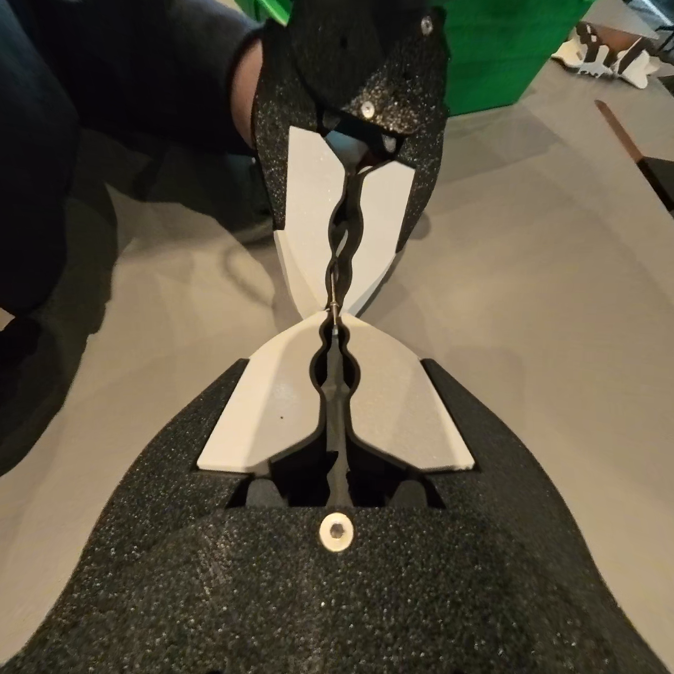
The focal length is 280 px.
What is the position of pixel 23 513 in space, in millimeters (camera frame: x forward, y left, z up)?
(125, 139, -78)

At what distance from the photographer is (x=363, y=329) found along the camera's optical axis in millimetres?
111

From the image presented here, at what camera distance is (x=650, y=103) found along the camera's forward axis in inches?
16.69

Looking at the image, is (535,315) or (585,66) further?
(585,66)

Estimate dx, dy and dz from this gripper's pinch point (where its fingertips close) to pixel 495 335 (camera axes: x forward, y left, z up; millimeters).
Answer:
(63, -115, -9)

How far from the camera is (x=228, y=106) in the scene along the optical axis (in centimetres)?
16.9

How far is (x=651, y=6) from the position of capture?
3.276 m

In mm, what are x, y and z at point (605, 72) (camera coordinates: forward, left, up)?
(420, -398, 394)

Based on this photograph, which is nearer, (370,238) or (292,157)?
(292,157)

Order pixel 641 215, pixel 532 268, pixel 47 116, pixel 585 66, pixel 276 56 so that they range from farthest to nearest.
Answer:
pixel 585 66, pixel 641 215, pixel 532 268, pixel 47 116, pixel 276 56

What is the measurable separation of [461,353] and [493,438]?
13.6 centimetres

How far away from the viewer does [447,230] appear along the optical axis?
24.3 centimetres

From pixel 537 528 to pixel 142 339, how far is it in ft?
0.625

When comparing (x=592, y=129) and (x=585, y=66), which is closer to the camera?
(x=592, y=129)

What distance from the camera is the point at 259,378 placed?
0.285 feet

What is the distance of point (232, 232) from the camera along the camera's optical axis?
8.11 inches

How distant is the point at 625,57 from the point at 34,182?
719 millimetres

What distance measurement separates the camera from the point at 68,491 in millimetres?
131

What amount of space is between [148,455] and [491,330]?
214 mm

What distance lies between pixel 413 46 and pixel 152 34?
149 millimetres

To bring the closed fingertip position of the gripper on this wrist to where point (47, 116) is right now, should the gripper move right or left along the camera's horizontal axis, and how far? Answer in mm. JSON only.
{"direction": "left", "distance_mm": 153}

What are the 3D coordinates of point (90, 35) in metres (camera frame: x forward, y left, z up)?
(0.166, 0.145, 0.177)

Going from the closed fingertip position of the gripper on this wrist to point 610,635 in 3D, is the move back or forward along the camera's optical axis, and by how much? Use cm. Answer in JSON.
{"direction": "back", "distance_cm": 10.2}

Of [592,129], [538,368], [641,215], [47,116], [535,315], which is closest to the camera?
[47,116]

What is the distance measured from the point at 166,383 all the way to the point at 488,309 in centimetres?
22.2

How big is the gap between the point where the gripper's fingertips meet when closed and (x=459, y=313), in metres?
0.112

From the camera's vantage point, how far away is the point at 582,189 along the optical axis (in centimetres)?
30.2
